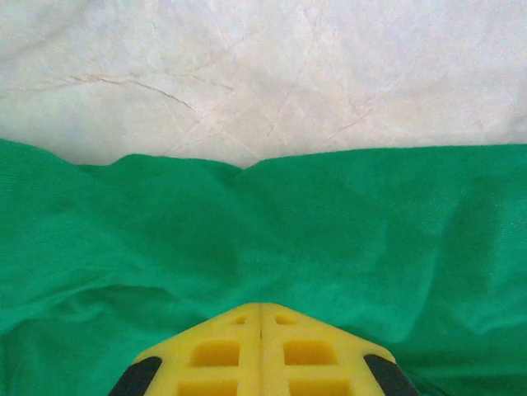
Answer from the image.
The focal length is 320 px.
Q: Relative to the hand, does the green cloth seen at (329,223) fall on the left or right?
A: Easy: right.
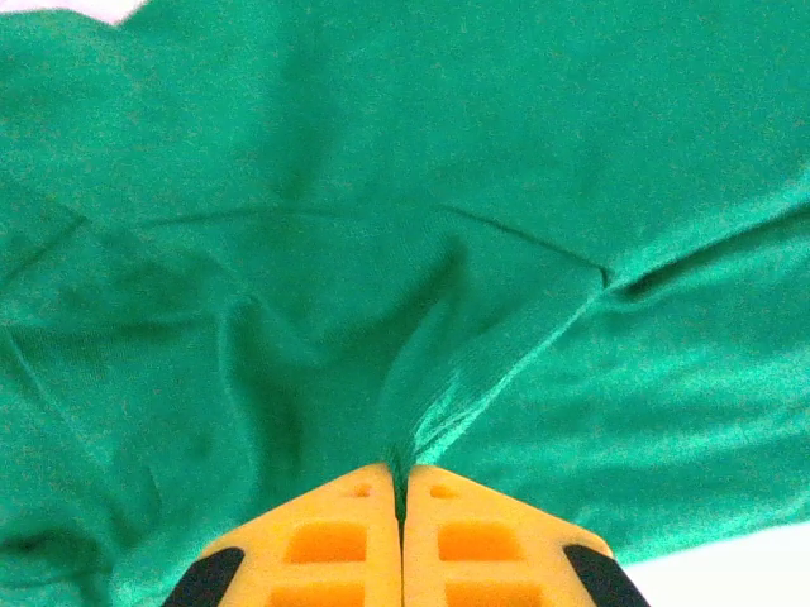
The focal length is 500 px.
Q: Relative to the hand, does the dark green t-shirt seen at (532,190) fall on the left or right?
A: Easy: right.
